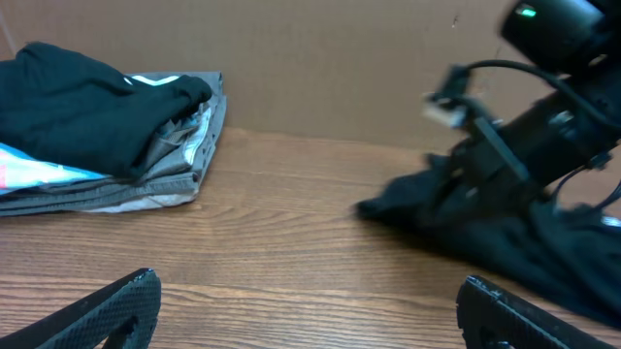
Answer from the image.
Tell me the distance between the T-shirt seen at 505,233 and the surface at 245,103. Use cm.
approximately 45.7 cm

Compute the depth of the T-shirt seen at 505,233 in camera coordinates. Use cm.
approximately 36.7 cm

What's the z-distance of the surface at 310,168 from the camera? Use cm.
approximately 50.9 cm

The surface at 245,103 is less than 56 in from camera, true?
yep

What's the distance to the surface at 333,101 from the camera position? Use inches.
approximately 23.0 in

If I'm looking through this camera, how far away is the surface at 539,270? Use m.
approximately 0.344 m

